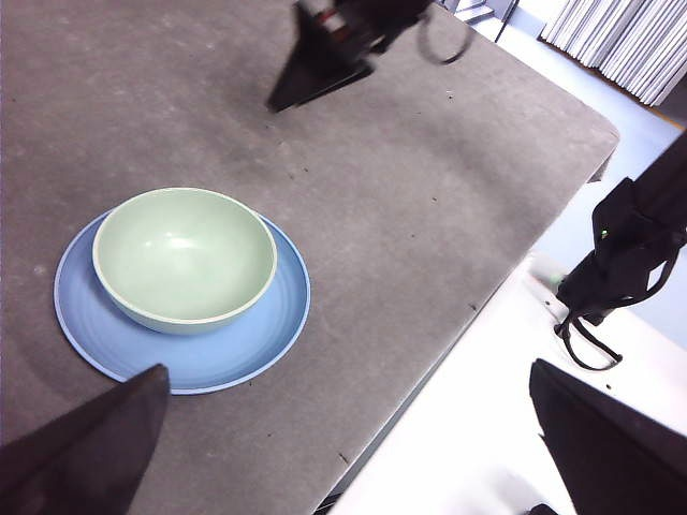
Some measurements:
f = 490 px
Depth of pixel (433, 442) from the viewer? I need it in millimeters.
Approximately 416 mm.
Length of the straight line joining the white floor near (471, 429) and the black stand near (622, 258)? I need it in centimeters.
Approximately 22.5 cm.
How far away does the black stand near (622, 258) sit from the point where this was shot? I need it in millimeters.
Approximately 481 mm.
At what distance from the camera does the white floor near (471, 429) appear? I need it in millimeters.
Approximately 434 mm.
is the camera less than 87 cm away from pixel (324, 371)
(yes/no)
Yes.
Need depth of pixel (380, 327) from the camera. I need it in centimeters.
Approximately 46.7 cm.
